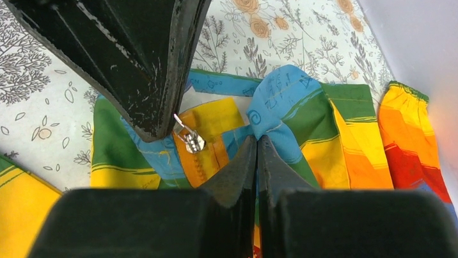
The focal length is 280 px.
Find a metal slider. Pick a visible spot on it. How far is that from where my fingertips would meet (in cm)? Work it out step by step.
Where the fingertips would meet: at (257, 141), depth ~ 14.9 cm
Metal slider: at (194, 142), depth ~ 14.2 cm
Forward = object depth - fingertip depth = 14.2 - 14.9 = -0.7 cm
Right of the fingertips ~ -3.2 cm
Down from the fingertips ~ 0.0 cm
Straight-line distance = sqrt(forward**2 + right**2 + down**2) = sqrt((-0.7)**2 + (-3.2)**2 + 0.0**2) = 3.3 cm
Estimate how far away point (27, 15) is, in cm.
9.8
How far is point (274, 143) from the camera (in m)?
0.147
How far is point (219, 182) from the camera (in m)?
0.084
